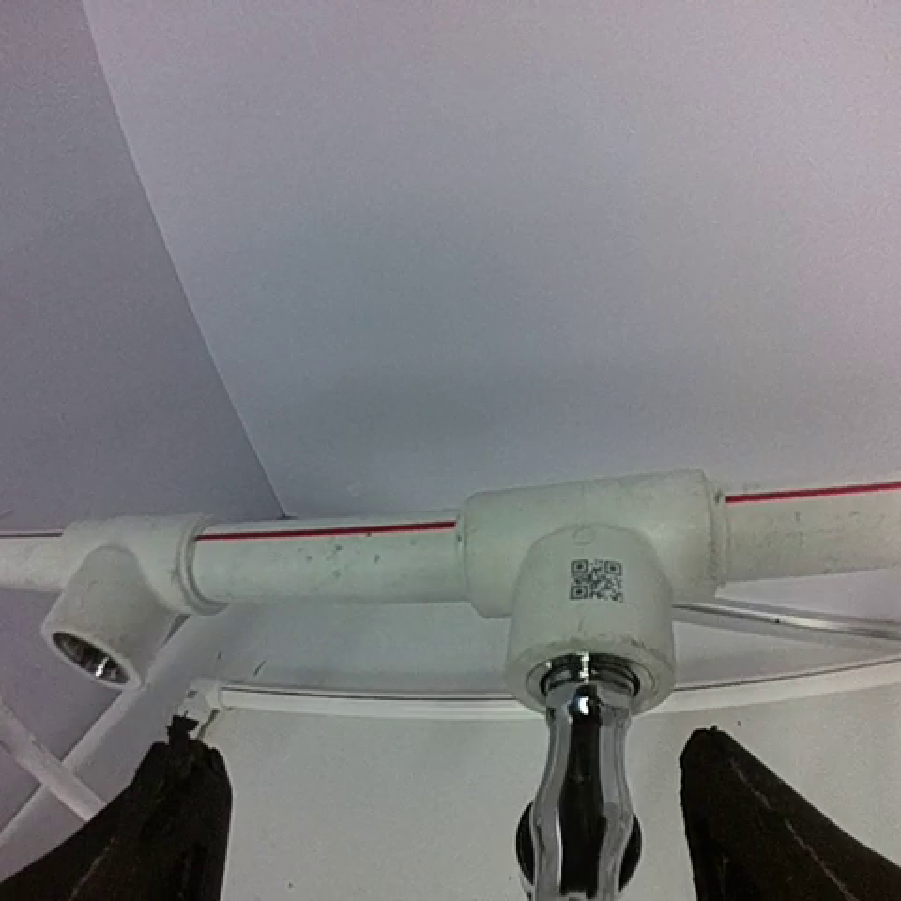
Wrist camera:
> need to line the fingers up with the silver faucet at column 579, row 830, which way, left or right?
Looks like right.
